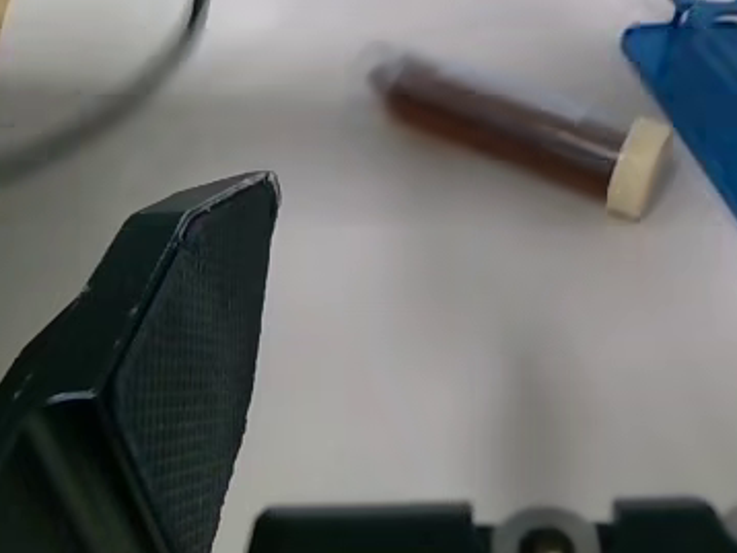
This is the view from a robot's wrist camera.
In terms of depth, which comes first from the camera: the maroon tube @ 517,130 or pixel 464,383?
pixel 464,383
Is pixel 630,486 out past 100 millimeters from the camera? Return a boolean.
true
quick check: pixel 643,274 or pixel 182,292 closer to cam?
pixel 182,292
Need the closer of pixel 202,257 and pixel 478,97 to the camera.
pixel 202,257
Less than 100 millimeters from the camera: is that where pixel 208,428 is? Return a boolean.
true
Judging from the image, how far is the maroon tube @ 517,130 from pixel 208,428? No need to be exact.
209 millimeters
